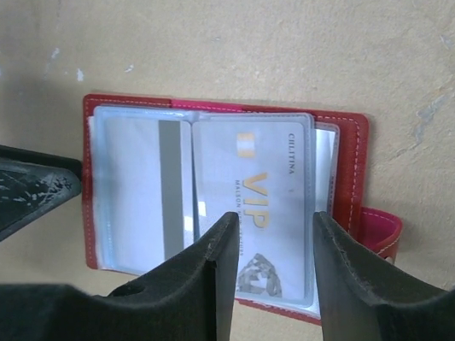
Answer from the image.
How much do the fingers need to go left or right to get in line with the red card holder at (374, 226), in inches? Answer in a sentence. The lateral shift required before the jaws line up with the red card holder is 1.7 inches to the right.
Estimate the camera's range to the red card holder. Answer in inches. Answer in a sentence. The camera sees the red card holder at a depth of 6.5 inches.
